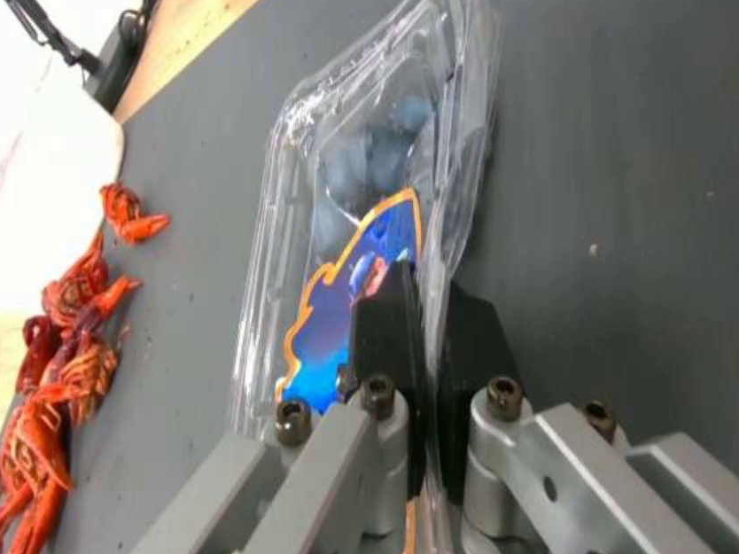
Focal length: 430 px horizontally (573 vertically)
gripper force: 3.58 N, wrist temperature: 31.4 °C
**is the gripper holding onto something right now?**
yes, it is

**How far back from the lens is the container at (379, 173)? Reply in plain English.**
The camera is 162 millimeters from the container at (379, 173).

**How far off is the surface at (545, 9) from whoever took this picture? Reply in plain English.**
It's roughly 159 millimeters from the lens.

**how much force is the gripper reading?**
3.58 N

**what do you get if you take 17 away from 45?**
28

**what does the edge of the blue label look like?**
wavy with an orange border

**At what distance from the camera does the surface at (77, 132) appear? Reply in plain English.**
Its depth is about 427 millimeters.

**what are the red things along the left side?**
crayfish

